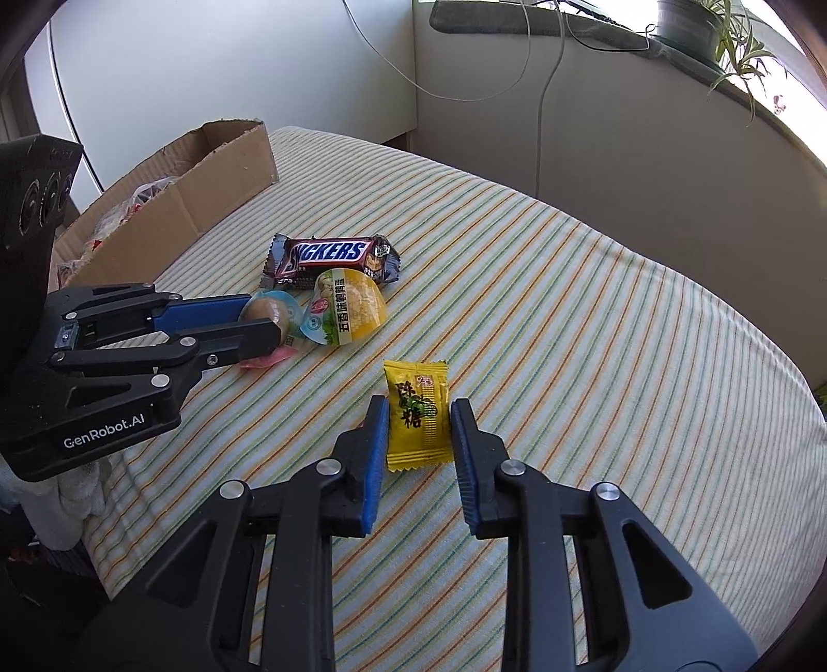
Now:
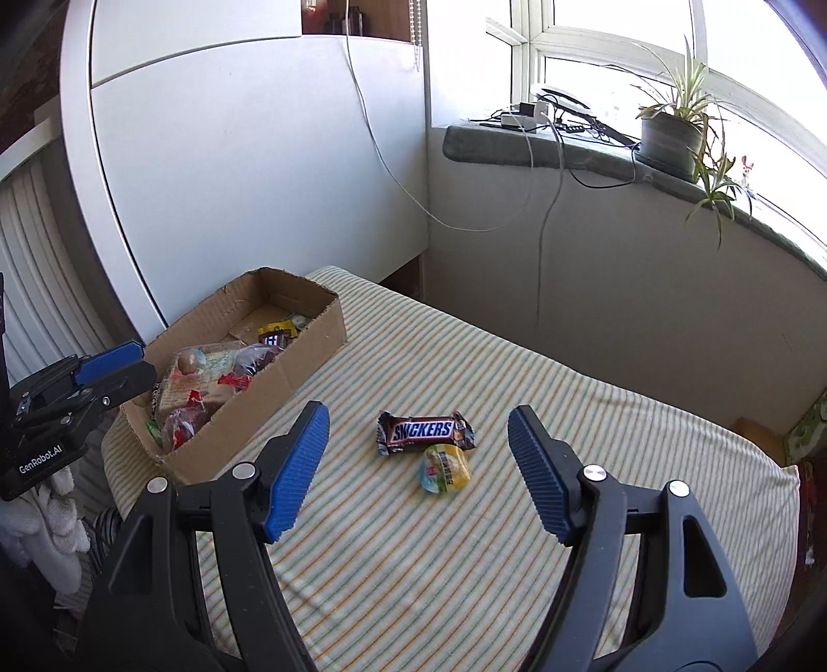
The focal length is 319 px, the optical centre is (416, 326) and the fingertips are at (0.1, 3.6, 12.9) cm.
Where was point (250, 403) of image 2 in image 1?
[140, 238]
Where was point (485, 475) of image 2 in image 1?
[409, 327]
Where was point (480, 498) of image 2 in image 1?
[394, 361]
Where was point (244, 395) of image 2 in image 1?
[129, 226]
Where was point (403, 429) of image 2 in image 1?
[297, 253]
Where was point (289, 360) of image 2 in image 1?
[191, 189]
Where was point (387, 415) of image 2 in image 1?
[284, 238]
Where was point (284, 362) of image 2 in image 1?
[183, 190]
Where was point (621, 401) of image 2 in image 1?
[636, 261]
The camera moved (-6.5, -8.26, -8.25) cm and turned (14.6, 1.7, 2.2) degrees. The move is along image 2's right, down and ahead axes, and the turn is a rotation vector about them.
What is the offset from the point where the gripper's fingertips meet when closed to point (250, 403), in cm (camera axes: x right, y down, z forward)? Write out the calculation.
Same point in image 1: (140, 238)
Lens distortion: too large to triangulate
Estimated depth ≈ 25.1 cm
Right of the camera ≈ -14.7 cm
Down from the camera ≈ 6.9 cm
From the fingertips = (right, down, depth) - fingertips = (-14.7, 6.9, 25.1) - (0.1, 3.6, 12.9) = (-14.8, 3.3, 12.2) cm
Between the fingers? no
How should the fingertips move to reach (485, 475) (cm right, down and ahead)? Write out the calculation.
Same point in image 1: (409, 327)
Lens distortion: too large to triangulate
Estimated depth ≈ 24.0 cm
Right of the camera ≈ 5.7 cm
Down from the camera ≈ 12.4 cm
From the fingertips = (right, down, depth) - fingertips = (5.7, 12.4, 24.0) - (0.1, 3.6, 12.9) = (5.6, 8.8, 11.1) cm
Between the fingers? no
